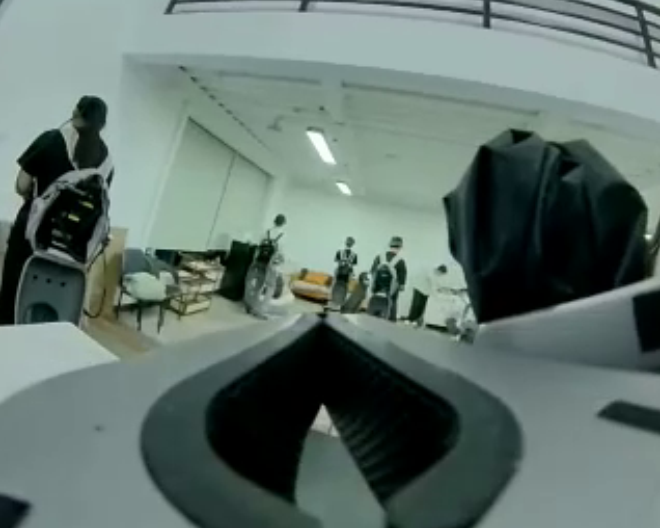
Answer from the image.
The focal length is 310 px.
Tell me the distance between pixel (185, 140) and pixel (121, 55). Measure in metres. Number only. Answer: 1.56
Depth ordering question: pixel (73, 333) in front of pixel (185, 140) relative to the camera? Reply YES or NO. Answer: YES
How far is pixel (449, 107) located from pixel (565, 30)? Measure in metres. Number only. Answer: 1.22
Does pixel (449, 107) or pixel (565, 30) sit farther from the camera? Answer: pixel (449, 107)
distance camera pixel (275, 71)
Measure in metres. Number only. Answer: 2.18
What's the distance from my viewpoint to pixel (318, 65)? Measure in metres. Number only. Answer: 1.95
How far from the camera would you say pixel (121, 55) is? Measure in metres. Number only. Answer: 2.14
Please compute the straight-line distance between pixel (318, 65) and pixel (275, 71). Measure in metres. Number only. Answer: 0.45
